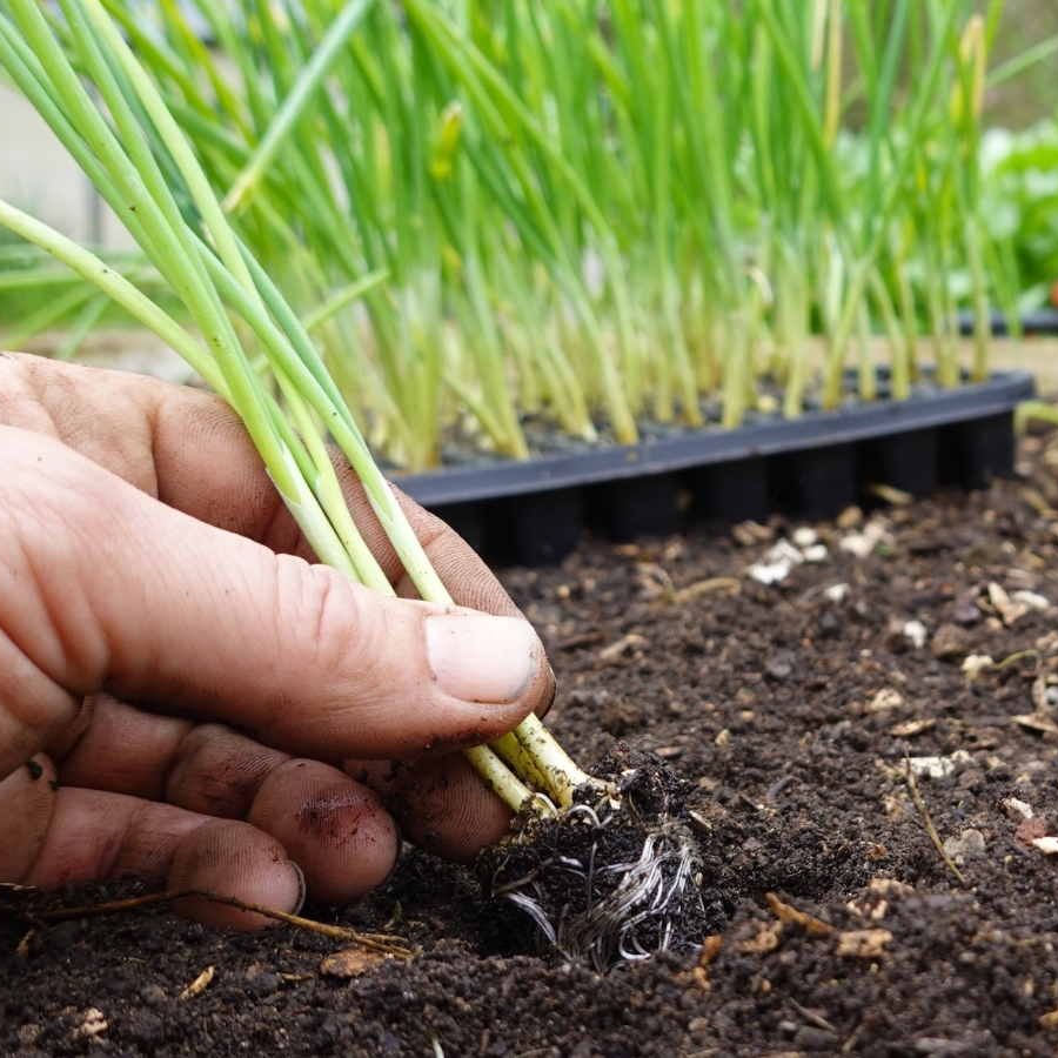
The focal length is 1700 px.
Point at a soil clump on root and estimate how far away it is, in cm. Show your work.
Pixel: (607, 870)
Edge pixels: (523, 945), (685, 812)
Size in the image = √((685 - 523)² + (945 - 812)²) = 210 px
Actual size ≈ 2.8 cm
Depth = focal length · actual size / size in the image = 1700 · 2.8 / 210 = 22.7 cm
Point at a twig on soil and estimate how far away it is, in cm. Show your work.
Pixel: (241, 904)
Edge pixels: (34, 916), (403, 938)
Size in the image = √((403 - 34)² + (938 - 916)²) = 370 px
Actual size ≈ 4.9 cm
Depth = focal length · actual size / size in the image = 1700 · 4.9 / 370 = 22.5 cm
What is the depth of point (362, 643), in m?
0.215
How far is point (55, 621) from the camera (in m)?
0.203
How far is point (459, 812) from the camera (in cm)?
24.2
